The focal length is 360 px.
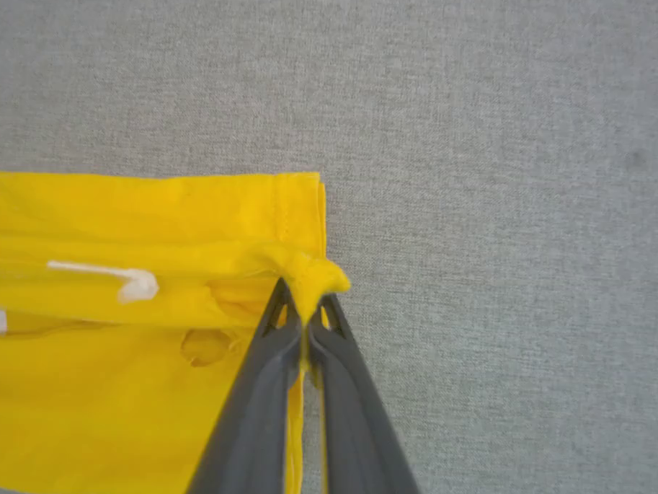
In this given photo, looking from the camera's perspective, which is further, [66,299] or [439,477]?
[439,477]

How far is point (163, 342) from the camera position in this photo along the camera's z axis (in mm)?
131

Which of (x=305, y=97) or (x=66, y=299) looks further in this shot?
(x=305, y=97)

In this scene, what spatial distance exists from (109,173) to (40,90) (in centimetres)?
5.9

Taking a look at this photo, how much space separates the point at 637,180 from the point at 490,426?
118 millimetres

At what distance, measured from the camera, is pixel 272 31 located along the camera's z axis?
6.25 inches

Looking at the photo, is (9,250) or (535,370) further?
(535,370)

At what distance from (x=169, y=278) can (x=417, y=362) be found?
0.101 metres

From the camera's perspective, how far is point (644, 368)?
0.151 metres

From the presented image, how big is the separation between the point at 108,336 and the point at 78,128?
3.79 inches

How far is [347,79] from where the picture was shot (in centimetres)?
15.6

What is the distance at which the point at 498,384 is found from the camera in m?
0.146

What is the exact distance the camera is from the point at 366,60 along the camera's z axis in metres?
0.157

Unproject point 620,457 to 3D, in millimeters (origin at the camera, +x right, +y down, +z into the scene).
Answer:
(116, 84, 147)

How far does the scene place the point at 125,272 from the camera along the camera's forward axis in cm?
12.1

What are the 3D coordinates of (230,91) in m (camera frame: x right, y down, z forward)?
(-0.043, -0.069, 0.153)

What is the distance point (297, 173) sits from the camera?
0.146m

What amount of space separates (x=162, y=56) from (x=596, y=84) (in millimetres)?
192

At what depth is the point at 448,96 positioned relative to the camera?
156 mm

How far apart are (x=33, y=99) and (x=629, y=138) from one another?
0.268 meters

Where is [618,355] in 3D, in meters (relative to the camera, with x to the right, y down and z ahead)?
(0.115, 0.043, 0.150)
